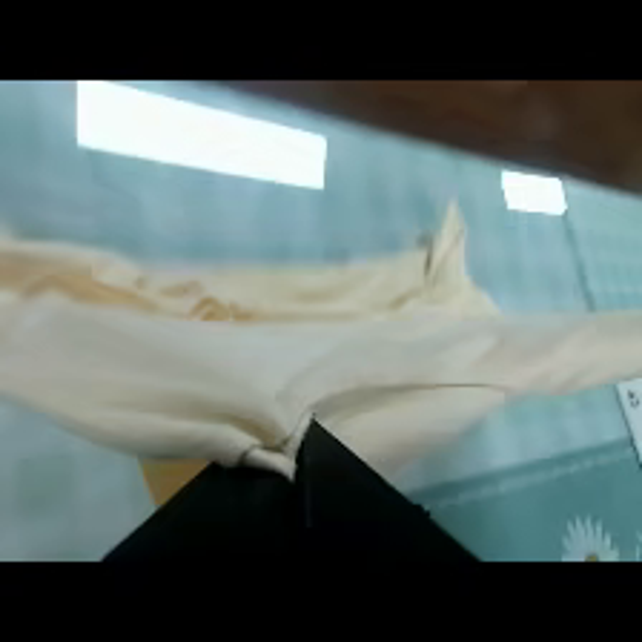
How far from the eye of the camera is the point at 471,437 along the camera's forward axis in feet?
2.482

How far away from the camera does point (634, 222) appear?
1.170 m

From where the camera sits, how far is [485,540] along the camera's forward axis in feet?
2.350

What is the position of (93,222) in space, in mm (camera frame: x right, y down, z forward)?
(-166, -89, 553)

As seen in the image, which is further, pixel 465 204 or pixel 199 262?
pixel 465 204

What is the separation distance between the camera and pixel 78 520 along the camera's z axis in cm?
49.0

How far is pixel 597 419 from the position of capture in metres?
0.910

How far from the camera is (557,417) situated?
86.1 cm

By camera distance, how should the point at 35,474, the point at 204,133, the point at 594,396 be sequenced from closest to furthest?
1. the point at 35,474
2. the point at 204,133
3. the point at 594,396

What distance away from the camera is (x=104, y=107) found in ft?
2.010

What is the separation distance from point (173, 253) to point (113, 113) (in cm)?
14.2

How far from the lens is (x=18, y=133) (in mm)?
548

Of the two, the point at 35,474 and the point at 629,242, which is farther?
the point at 629,242

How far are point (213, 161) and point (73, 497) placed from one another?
340mm

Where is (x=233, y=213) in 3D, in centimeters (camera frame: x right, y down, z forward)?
(-6.2, -11.2, 65.2)

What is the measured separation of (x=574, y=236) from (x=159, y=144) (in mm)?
671

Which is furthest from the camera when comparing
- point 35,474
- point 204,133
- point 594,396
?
point 594,396

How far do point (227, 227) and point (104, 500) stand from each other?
0.876 ft

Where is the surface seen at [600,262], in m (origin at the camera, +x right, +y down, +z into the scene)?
(0.459, -0.107, 1.050)

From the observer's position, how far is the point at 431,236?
82.5 centimetres

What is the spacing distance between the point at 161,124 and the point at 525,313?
513 millimetres

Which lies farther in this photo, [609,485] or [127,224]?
[609,485]

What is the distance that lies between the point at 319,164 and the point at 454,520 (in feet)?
1.318
